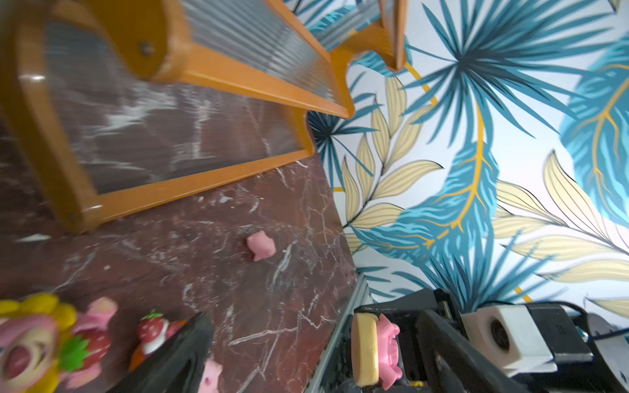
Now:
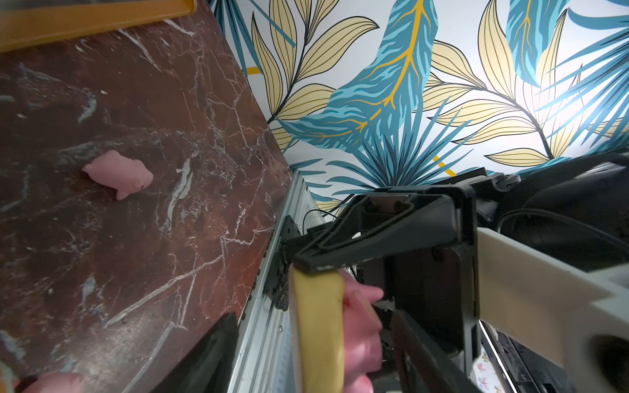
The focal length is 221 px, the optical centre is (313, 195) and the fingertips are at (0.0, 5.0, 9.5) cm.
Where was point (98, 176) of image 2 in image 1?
[251, 244]
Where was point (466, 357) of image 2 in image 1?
out of view
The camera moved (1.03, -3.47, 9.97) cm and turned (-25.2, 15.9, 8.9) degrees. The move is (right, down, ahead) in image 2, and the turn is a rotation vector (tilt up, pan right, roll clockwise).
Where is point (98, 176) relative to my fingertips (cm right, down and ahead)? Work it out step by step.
Match in image 1: (251, 244)
Lens distortion: small
Without the rotation = (251, 244) rotated by (25.2, -15.9, -8.9) degrees = (179, 160)
Parallax in x = 179 - 98 = 81 px
Pixels from centre = 179 - 313 = -134 px
Depth = (focal length * move right - pixels from centre * move ahead) / parallax = (221 * 1.03 - (-134) * 9.97) / 81 = (227.63 - (-1335.98)) / 81 = 1563.61 / 81 = 19.3 cm
Right of the camera = (x - centre x) * depth / focal length = (98 - 313) * 19.3 / 221 = -18.8 cm
Down from the camera = (y - centre y) * depth / focal length = (176 - 195) * 19.3 / 221 = -1.7 cm
Offset = (right, down, depth) - fingertips = (-18.8, -1.7, 19.3) - (0.0, 5.0, 9.5) = (-18.8, -6.7, 9.8) cm
Is that point where the fingertips would close? no
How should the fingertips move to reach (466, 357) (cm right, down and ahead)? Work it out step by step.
Match in image 1: out of view, so can't triangulate
Estimated depth ≈ 12.0 cm
Right of the camera ≈ 8.3 cm
Down from the camera ≈ 8.3 cm
Offset = (right, down, depth) - fingertips = (8.3, 8.3, 12.0) - (0.0, 5.0, 9.5) = (8.3, 3.3, 2.5) cm
Is that point where the fingertips would close? no
